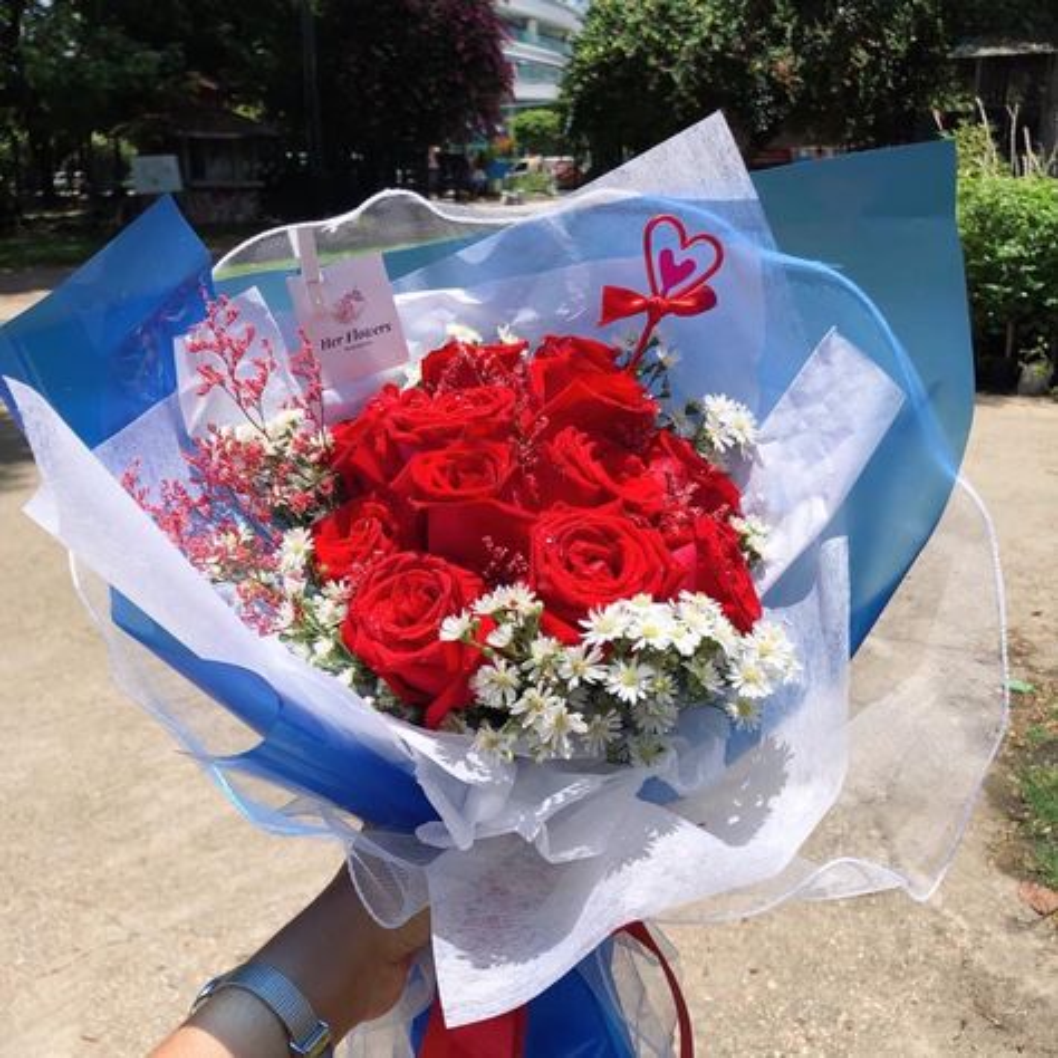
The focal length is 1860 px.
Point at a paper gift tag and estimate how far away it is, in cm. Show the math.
Position in the image: (349, 318)
Edge pixels: (326, 266), (373, 373)
Span in the image = √((373 − 326)² + (373 − 266)²) = 117 px
Physical span ≈ 5.5 cm
Depth = focal length × physical span / span in the image = 1860 × 5.5 / 117 = 87.4 cm
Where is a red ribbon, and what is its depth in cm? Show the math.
Position in the image: (652, 304)
Edge pixels: (603, 306), (715, 302)
Span in the image = √((715 − 603)² + (306 − 302)²) = 112 px
Physical span ≈ 5.2 cm
Depth = focal length × physical span / span in the image = 1860 × 5.2 / 112 = 86.4 cm
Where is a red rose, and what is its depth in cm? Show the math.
Position in the image: (414, 429)
Edge pixels: (331, 460), (514, 396)
Span in the image = √((514 − 331)² + (460 − 396)²) = 194 px
Physical span ≈ 8.6 cm
Depth = focal length × physical span / span in the image = 1860 × 8.6 / 194 = 82.5 cm
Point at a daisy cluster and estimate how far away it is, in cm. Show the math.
Position in the image: (612, 675)
Edge pixels: (474, 684), (795, 666)
Span in the image = √((795 − 474)² + (684 − 666)²) = 322 px
Physical span ≈ 13.1 cm
Depth = focal length × physical span / span in the image = 1860 × 13.1 / 322 = 75.7 cm
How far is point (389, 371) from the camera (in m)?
0.90
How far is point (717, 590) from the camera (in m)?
0.79
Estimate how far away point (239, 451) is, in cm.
85.5
